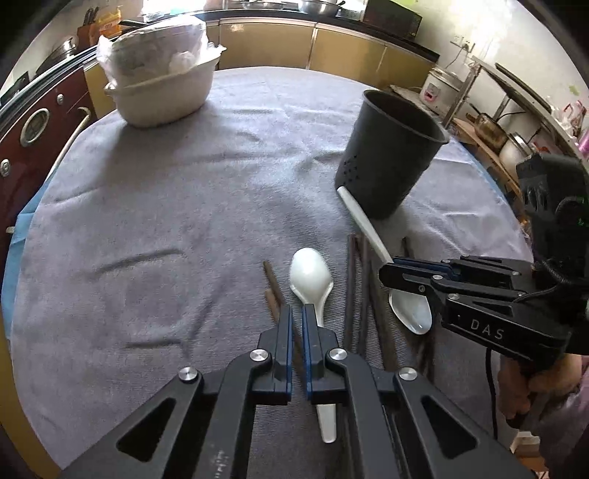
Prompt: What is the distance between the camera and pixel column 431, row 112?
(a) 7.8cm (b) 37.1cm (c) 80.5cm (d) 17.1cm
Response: (c) 80.5cm

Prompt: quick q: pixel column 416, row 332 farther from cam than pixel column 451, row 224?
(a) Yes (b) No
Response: (b) No

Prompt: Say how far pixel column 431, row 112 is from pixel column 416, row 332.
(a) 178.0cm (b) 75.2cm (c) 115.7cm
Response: (c) 115.7cm

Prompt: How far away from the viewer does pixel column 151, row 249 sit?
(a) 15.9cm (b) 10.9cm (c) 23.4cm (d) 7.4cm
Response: (a) 15.9cm

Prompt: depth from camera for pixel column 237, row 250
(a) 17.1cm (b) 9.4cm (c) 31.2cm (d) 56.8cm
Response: (a) 17.1cm

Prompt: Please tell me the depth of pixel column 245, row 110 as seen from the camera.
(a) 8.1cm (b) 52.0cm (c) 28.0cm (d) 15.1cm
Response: (c) 28.0cm

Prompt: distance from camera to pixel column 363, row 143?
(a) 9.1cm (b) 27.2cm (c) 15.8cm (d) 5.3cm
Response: (c) 15.8cm

